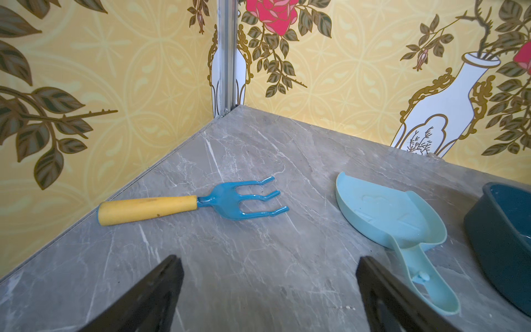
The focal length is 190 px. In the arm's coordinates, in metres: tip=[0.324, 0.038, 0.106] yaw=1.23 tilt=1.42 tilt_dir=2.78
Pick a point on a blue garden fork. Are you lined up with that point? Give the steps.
Blue garden fork: at (117, 212)
Going straight down, the gripper lands: below the picture
Offset right in the picture ≈ -0.157 m
Offset up in the picture ≈ 0.087 m
Picture right, in the arm's axes = (cos(yaw), sin(yaw)) = (cos(1.23), sin(1.23)) = (0.334, 0.942)
Picture up, in the arm's axes = (-sin(yaw), cos(yaw)) = (-0.942, 0.334)
Move = offset right × picture right + offset up × picture up = -0.157 × (0.334, 0.942) + 0.087 × (-0.942, 0.334) = (-0.134, -0.119) m
New position = tip + move = (0.324, 0.038) + (-0.134, -0.119) = (0.190, -0.081) m
Distance to move = √((-0.134)² + (-0.119)²) = 0.179 m
Lined up (within 0.02 m)? 0.179 ≥ 0.02, so no
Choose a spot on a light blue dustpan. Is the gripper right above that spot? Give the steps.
Light blue dustpan: at (390, 215)
Going straight down, the gripper lands: below the picture
Offset right in the picture ≈ 0.205 m
Offset up in the picture ≈ 0.138 m
Picture right, in the arm's axes = (cos(yaw), sin(yaw)) = (cos(1.23), sin(1.23)) = (0.334, 0.942)
Picture up, in the arm's axes = (-sin(yaw), cos(yaw)) = (-0.942, 0.334)
Move = offset right × picture right + offset up × picture up = 0.205 × (0.334, 0.942) + 0.138 × (-0.942, 0.334) = (-0.062, 0.239) m
New position = tip + move = (0.324, 0.038) + (-0.062, 0.239) = (0.262, 0.277) m
Distance to move = √((-0.062)² + 0.239²) = 0.247 m
Lined up (within 0.02 m)? 0.247 ≥ 0.02, so no
